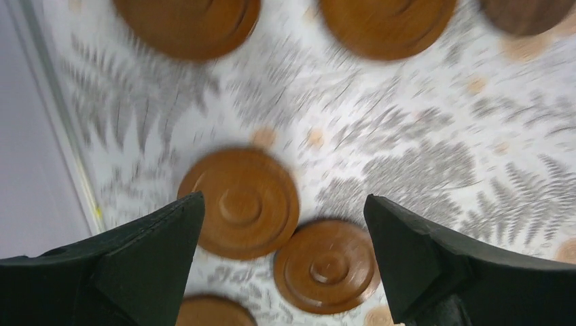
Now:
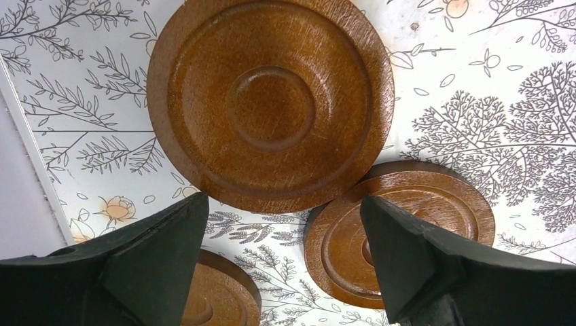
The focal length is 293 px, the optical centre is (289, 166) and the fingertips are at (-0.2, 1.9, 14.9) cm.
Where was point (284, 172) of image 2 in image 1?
[252, 236]
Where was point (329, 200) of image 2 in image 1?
[282, 245]
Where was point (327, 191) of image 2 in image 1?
[279, 240]
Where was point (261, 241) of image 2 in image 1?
[249, 280]
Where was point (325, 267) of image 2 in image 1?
[290, 289]
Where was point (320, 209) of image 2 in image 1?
[277, 253]
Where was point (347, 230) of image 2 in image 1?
[298, 263]
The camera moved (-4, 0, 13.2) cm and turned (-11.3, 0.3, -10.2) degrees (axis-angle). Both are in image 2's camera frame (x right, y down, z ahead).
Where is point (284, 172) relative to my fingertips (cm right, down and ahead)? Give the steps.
In image 1: (252, 236)
Lens distortion: small
Corrected for the turn = (252, 236) rotated by (11.3, -0.3, 10.2) degrees = (245, 170)
Disparity in x = 245 - 284 = -39 px
Pixels from centre = 245 - 289 = -44 px
Depth = (focal length * move right - pixels from centre * move ahead) / disparity = (293 * (-4) - (-44) * 13.2) / (-39) = (-1172 - (-580.8)) / (-39) = -591.2 / (-39) = 15.2 cm
Right of the camera = (x - centre x) * depth / focal length = (284 - 289) * 15.2 / 293 = -0.3 cm
Down from the camera = (y - centre y) * depth / focal length = (172 - 166) * 15.2 / 293 = 0.3 cm
From the fingertips = (right, down, depth) - fingertips = (-0.3, 0.3, 15.2) - (-0.2, 1.9, 14.9) = (-0.1, -1.6, 0.3) cm
Between the fingers? maybe
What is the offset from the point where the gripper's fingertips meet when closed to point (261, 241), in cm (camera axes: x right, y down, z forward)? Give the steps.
In image 1: (249, 280)
Lens distortion: small
Corrected for the turn = (249, 280) rotated by (11.3, -0.3, 10.2) degrees = (236, 209)
Disparity in y = 209 - 241 = -32 px
Pixels from centre = 209 - 166 = 43 px
Depth = (focal length * move down - pixels from centre * move ahead) / disparity = (293 * 0 - 43 * 13.2) / (-32) = (0 - 567.6) / (-32) = -567.6 / (-32) = 17.7 cm
Right of the camera = (x - centre x) * depth / focal length = (261 - 289) * 17.7 / 293 = -1.7 cm
Down from the camera = (y - centre y) * depth / focal length = (241 - 166) * 17.7 / 293 = 4.5 cm
From the fingertips = (right, down, depth) - fingertips = (-1.7, 4.5, 17.7) - (-0.2, 1.9, 14.9) = (-1.5, 2.6, 2.8) cm
Between the fingers? no
